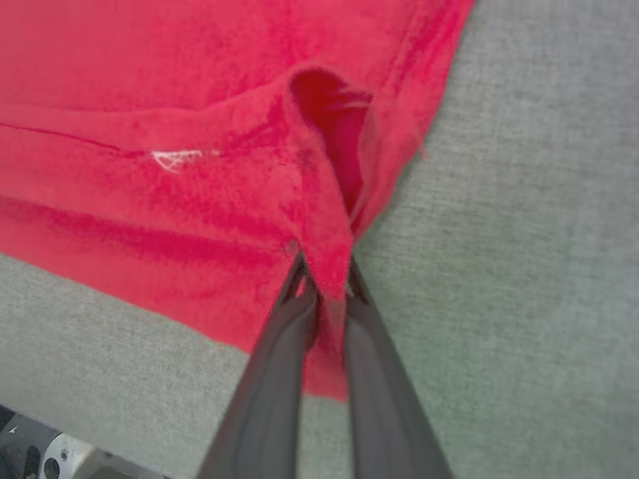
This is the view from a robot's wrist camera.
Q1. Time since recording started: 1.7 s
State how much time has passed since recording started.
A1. 1.7 s

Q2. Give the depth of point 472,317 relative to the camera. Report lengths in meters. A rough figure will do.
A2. 0.10 meters

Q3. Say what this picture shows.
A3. A dark two-fingered gripper is pinching a piece of bright red fabric lying on a grey textured surface.

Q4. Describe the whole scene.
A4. A folded red cloth with a small white mark covers the upper left of a flat greyish surface. Two dark gripper fingers reach up from the bottom and hold a bunched fold of the cloth. Part of a metallic and black mechanical object shows in the lower left corner.

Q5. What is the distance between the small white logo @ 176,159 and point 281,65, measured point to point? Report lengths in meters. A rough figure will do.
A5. 0.05 meters

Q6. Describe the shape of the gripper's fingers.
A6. Long and narrow, tapering towards the tips

